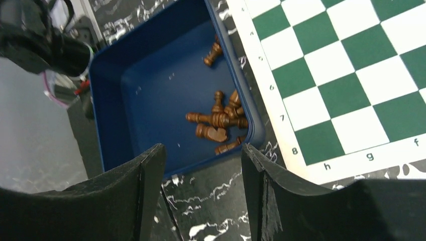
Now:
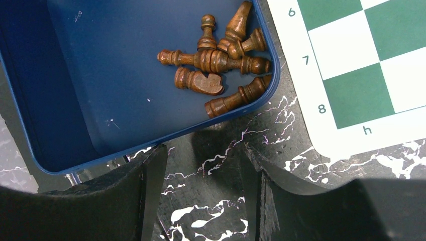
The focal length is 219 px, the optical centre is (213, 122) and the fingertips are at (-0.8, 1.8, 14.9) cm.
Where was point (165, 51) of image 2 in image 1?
[191, 112]
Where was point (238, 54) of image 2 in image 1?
[235, 116]
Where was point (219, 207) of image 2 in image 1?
[225, 224]
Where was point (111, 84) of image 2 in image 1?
[155, 134]
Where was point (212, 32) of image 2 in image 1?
[221, 102]
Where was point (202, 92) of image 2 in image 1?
[213, 140]
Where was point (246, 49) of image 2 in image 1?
[239, 113]
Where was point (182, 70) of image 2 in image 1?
[200, 125]
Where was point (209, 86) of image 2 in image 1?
[218, 136]
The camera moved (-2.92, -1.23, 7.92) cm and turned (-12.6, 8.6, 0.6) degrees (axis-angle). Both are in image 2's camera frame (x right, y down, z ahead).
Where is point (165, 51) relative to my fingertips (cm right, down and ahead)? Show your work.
In image 1: (191, 112)
Lens distortion: small, but there's too little parallax to triangulate reliably
Estimated depth ≈ 17.5 cm
Right of the camera = (x − centre x) × depth ÷ focal length = (165 − 213) × 17.5 ÷ 219 = -3.8 cm
Down from the camera = (y − centre y) × depth ÷ focal length = (51 − 122) × 17.5 ÷ 219 = -5.7 cm
Offset = (right, down, depth) − fingertips = (-3.8, -5.7, 17.5) − (-0.8, 1.8, 14.9) = (-3.0, -7.5, 2.6) cm
Between the fingers? no
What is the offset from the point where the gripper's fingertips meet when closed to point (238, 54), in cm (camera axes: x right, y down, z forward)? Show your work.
In image 1: (235, 116)
Lens distortion: small
Corrected for the turn = (235, 116) rotated by (12.6, -8.6, -0.6) degrees = (202, 67)
Shift in x = 202 − 238 = -36 px
Pixels from centre = 202 − 213 = -11 px
Depth = (focal length × move right − pixels from centre × move ahead) ÷ shift = (219 × (-2.92) − (-11) × 7.92) ÷ (-36) = (-639.48 − (-87.12)) ÷ (-36) = -552.36 ÷ (-36) = 15.3 cm
Right of the camera = (x − centre x) × depth ÷ focal length = (238 − 213) × 15.3 ÷ 219 = 1.7 cm
Down from the camera = (y − centre y) × depth ÷ focal length = (54 − 122) × 15.3 ÷ 219 = -4.8 cm
Offset = (right, down, depth) − fingertips = (1.7, -4.8, 15.3) − (-0.8, 1.8, 14.9) = (2.5, -6.6, 0.4) cm
Between the fingers? no
